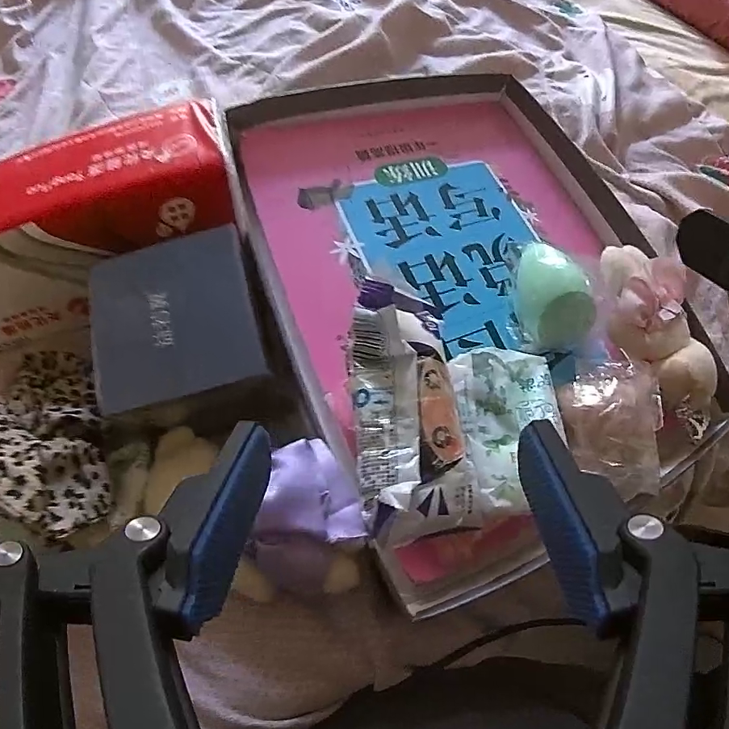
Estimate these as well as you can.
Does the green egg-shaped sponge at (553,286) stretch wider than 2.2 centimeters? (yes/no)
yes
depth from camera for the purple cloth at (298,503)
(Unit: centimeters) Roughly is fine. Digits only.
17
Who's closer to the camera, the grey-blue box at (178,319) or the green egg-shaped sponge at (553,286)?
grey-blue box
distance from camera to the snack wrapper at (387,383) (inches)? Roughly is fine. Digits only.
8
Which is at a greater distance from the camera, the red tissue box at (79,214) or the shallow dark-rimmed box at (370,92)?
shallow dark-rimmed box
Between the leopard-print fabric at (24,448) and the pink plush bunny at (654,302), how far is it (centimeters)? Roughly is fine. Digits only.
31
